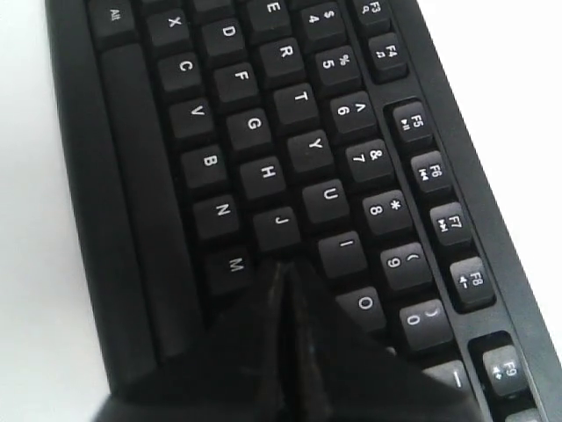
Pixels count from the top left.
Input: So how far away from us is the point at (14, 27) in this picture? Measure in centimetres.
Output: I'd estimate 18.3 cm.
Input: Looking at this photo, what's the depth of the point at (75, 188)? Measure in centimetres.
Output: 15.9 cm from the camera.
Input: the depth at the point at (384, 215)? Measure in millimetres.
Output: Around 147 mm.
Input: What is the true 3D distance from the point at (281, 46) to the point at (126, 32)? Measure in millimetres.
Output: Close to 60 mm.
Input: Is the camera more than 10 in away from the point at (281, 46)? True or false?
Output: false
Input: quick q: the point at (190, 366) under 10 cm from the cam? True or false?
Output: true
